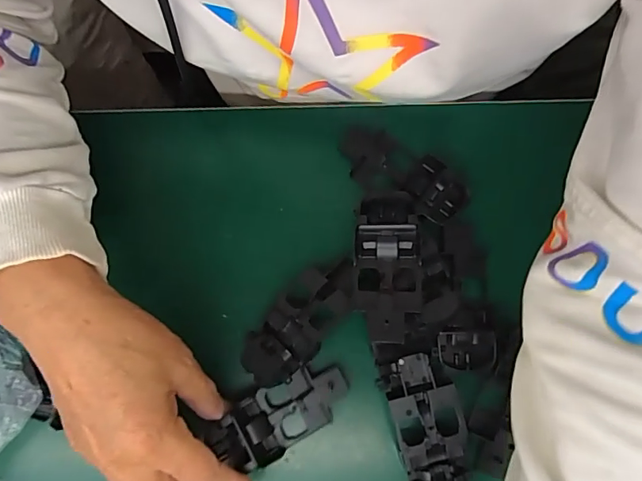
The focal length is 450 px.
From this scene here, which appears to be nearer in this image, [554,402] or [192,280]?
[554,402]

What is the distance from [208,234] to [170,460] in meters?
0.191

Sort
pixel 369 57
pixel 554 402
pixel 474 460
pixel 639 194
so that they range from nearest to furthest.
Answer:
1. pixel 639 194
2. pixel 554 402
3. pixel 369 57
4. pixel 474 460

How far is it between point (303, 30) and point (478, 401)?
0.258 metres

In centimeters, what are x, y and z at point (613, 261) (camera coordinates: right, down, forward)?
(12.4, 0.9, 19.6)

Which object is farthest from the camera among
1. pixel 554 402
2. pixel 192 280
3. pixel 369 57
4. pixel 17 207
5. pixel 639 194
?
pixel 192 280

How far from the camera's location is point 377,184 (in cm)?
34.0

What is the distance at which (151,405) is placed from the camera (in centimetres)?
22.7

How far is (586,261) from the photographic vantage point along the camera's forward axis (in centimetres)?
21.0

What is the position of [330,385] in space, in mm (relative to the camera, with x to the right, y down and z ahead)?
(6, 99, 305)

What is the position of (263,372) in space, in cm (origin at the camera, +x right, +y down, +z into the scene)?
(-3.8, 8.8, 29.8)

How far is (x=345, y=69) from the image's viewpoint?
260 millimetres

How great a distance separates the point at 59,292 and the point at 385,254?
0.624 ft

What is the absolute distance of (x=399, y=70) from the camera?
0.262 m

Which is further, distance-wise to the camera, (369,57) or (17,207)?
(369,57)

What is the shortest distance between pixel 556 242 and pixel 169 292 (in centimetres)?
27.0

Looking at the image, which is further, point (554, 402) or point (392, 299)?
point (392, 299)

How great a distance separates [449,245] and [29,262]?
0.846 feet

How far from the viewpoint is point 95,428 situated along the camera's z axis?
0.225 m

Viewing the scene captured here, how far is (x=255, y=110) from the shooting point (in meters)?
0.392

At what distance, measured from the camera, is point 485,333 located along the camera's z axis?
308 millimetres

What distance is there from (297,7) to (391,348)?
8.32 inches

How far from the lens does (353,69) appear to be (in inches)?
10.25
